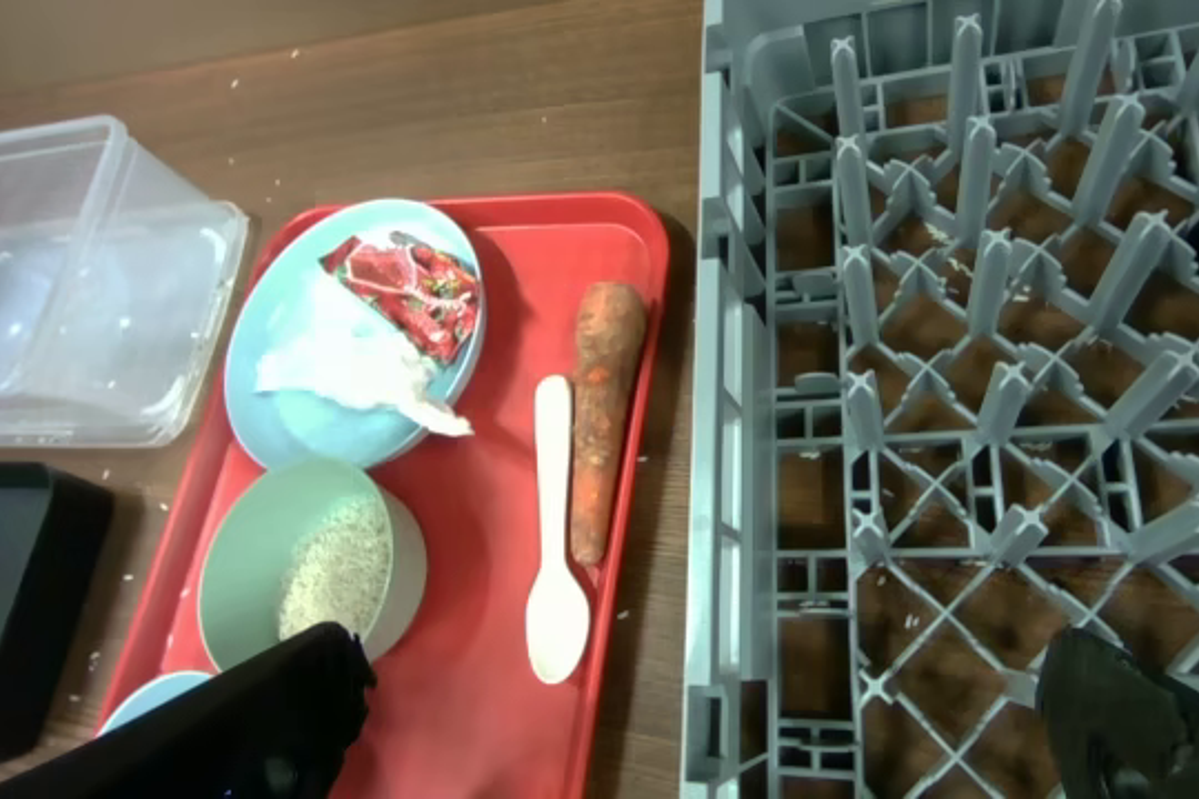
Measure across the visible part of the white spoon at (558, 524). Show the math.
Actual size: about 15.7 cm
Edge pixels: (558, 376), (558, 682)
Size in the image = 682 - 376 = 306 px
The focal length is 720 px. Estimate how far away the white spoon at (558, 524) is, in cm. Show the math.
Distance = focal length * actual size / size in the image = 720 * 15.7 / 306 = 36.9 cm
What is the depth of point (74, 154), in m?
0.462
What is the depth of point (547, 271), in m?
0.429
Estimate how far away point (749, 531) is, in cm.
28.9
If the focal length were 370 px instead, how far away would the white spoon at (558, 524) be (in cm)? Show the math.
Distance = focal length * actual size / size in the image = 370 * 15.7 / 306 = 19.0 cm
